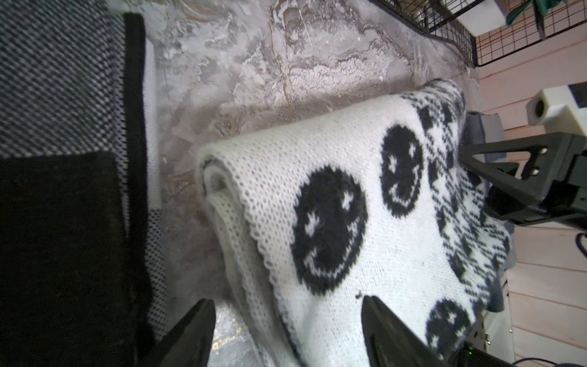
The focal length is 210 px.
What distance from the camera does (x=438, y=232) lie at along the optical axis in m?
0.183

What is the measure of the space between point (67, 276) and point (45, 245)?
12mm

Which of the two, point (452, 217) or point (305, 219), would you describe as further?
point (452, 217)

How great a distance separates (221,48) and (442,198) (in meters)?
0.214

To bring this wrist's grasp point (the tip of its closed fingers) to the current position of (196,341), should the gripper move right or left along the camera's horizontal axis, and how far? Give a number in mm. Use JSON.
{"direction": "left", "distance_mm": 35}

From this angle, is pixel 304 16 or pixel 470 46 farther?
pixel 470 46

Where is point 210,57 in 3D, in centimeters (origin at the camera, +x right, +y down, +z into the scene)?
(-4.7, -7.2, 12.3)

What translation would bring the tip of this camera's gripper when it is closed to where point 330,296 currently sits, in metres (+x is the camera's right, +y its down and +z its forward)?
(0.021, 0.001, 0.007)

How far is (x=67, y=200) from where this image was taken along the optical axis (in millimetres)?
72

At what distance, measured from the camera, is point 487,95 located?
461mm

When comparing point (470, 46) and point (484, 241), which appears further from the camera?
point (470, 46)

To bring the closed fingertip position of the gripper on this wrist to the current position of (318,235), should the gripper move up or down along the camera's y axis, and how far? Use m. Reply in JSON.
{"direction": "up", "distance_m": 0.029}

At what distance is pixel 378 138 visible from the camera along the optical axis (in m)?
0.136

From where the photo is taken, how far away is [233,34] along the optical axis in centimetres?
13.1

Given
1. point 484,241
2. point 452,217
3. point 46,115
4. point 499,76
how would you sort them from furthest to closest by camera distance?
point 499,76
point 484,241
point 452,217
point 46,115

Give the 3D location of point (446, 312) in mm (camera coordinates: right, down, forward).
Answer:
(137, 102, 178)

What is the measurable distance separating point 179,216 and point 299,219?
66 millimetres

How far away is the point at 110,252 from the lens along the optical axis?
7.6cm

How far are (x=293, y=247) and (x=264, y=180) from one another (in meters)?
0.030

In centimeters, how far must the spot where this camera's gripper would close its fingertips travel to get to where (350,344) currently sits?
4.7

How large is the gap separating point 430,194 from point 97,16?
0.762 ft

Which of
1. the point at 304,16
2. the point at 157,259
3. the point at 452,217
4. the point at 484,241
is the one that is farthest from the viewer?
the point at 484,241

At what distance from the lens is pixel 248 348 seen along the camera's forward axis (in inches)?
5.02

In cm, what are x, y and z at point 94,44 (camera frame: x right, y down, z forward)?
(-7.8, -5.3, 8.2)

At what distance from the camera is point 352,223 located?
0.117 meters

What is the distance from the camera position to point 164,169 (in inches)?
4.26

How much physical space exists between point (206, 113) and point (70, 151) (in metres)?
0.062
